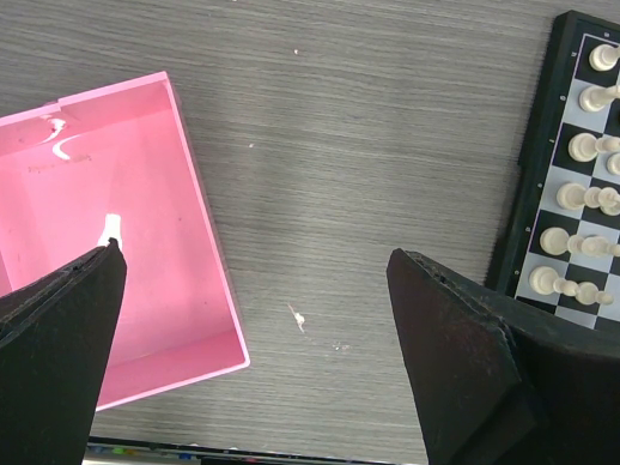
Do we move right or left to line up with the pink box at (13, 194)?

Left, I think.

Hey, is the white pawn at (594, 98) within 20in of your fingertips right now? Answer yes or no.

yes

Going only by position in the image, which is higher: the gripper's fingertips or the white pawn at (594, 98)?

In the image, the white pawn at (594, 98) appears higher than the gripper's fingertips.

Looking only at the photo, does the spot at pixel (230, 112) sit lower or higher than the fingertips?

The spot at pixel (230, 112) is higher in the photo.

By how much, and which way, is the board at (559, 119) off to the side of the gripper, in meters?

That's 0.208m to the right.

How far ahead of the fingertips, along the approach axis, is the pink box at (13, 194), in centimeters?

Roughly 12.5cm ahead of the tips.

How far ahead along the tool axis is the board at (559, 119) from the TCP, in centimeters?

17.0cm along the approach axis.

